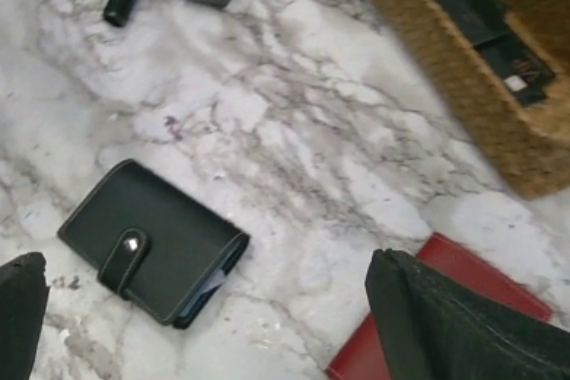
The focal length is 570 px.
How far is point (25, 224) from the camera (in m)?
0.41
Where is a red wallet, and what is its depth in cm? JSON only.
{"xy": [360, 366], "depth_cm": 30.6}
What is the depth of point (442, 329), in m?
0.10
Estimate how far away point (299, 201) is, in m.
0.38
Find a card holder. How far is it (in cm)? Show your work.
Location: (162, 249)
Edges: (85, 201), (218, 288)
Apparent size = √((218 - 85)² + (288 - 201)²) = 159 px
Physical size ≈ 10.7 cm
Depth = focal length · physical size / apparent size = 570 · 10.7 / 159 = 38.4 cm
